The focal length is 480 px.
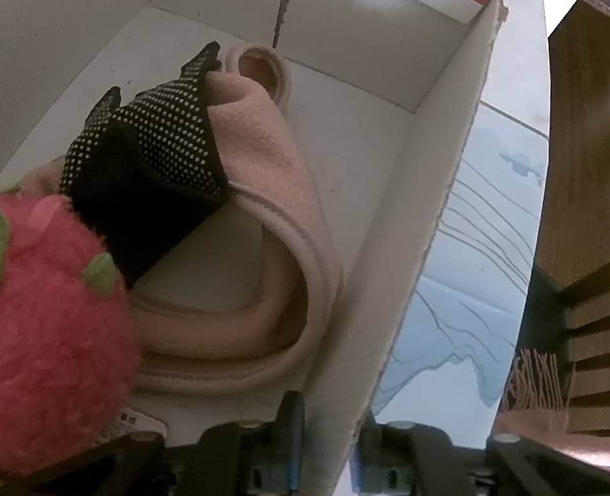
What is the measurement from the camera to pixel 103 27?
0.869 feet

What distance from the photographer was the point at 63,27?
0.228 m

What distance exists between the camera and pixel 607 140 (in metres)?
1.429

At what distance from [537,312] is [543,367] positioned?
8.3 centimetres

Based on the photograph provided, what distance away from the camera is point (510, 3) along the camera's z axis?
385 mm

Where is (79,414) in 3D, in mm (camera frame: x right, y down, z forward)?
(-66, 47, 124)

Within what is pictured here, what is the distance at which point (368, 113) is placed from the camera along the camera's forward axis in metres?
0.287

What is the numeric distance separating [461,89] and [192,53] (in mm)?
177

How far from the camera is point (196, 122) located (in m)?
0.176

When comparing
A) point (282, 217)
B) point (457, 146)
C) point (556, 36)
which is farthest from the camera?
point (556, 36)

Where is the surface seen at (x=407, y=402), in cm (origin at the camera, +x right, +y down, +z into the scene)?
(5.0, 7.6, 22.6)

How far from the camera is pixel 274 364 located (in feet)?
0.604

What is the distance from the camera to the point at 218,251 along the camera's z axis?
9.34 inches

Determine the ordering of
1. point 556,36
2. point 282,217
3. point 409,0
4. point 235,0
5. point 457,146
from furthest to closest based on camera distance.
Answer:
point 556,36 > point 235,0 > point 409,0 > point 282,217 > point 457,146

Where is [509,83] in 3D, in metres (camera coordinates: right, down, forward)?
(0.155, -0.130, 0.336)

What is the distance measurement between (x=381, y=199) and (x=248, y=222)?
75mm

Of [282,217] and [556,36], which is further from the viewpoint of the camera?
[556,36]

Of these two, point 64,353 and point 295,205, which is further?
point 295,205

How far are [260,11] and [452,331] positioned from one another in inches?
8.54

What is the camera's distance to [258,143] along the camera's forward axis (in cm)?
18.4

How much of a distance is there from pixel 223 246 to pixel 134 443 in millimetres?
161

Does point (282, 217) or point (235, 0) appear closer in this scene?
point (282, 217)

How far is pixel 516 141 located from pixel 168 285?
0.247 metres
